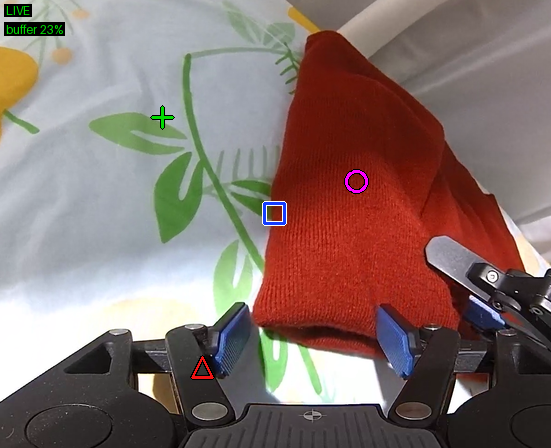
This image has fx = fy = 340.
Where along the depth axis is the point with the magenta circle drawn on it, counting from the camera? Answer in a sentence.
It's roughly 0.186 meters from the lens.
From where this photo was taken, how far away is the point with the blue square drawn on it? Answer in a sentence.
I'd say 0.192 meters.
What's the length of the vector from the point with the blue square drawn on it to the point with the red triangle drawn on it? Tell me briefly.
approx 0.122 meters
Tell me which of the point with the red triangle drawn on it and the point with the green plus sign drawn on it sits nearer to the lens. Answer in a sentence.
The point with the red triangle drawn on it.
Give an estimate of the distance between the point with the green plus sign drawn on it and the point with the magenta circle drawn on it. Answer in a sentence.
I'd say 0.118 meters.
